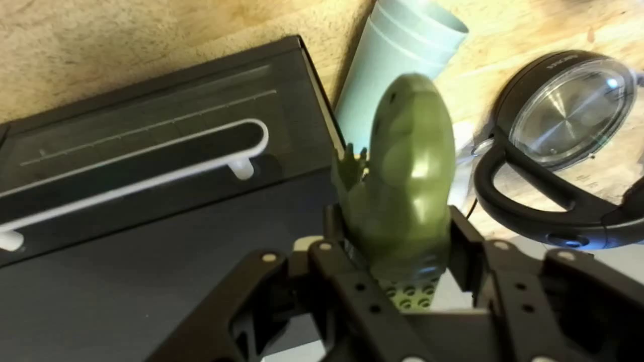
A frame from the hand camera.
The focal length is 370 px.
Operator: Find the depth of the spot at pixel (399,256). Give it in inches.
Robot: approx. 5.3 in
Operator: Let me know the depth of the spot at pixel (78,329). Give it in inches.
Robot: approx. 11.0 in
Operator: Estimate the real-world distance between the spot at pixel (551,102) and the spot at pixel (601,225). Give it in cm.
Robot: approx. 16.0 cm
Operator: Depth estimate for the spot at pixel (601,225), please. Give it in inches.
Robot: approx. 12.9 in
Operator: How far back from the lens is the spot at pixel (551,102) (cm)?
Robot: approx. 42.1 cm
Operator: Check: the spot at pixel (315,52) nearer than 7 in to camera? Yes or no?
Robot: no
